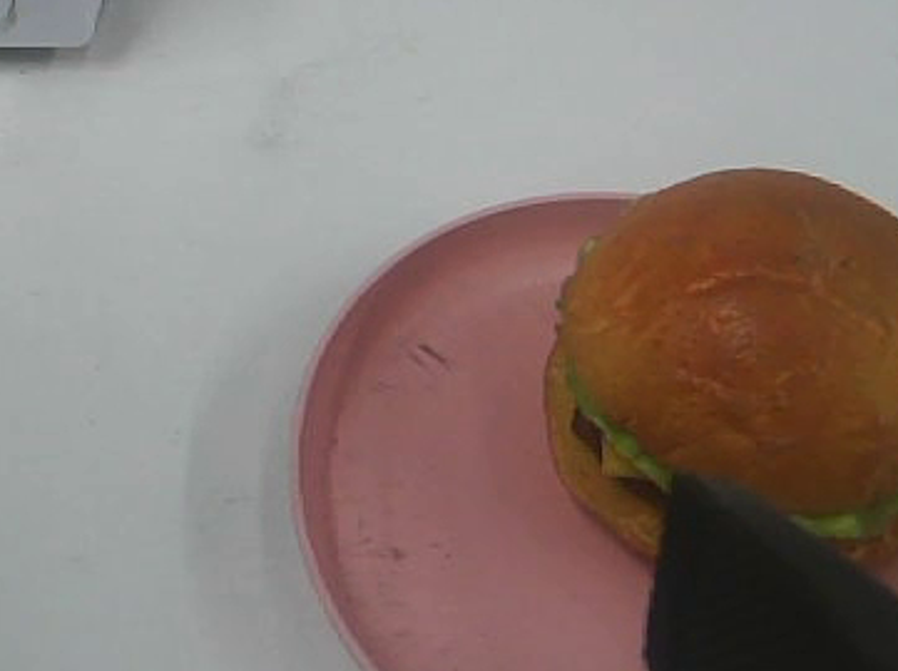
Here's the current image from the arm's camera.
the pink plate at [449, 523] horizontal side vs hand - right
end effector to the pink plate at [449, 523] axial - 22.4cm
